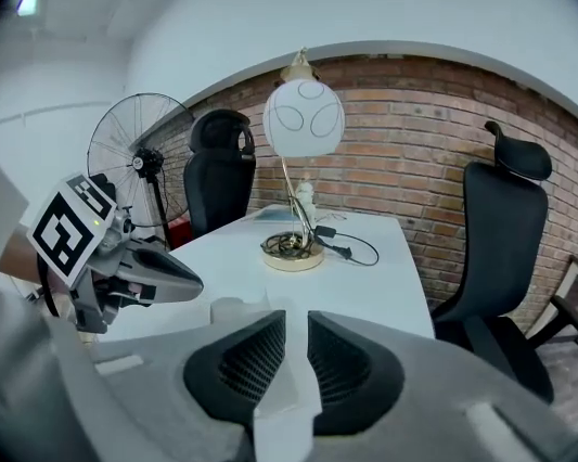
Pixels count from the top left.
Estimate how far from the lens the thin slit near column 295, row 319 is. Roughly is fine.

roughly 223mm

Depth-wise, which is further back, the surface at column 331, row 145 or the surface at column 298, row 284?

the surface at column 298, row 284

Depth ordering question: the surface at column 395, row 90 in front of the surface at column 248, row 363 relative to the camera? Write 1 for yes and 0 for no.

0

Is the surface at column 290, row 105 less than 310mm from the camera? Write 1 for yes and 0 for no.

1

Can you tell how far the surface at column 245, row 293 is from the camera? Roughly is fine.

roughly 276mm

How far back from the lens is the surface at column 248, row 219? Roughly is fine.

roughly 634mm

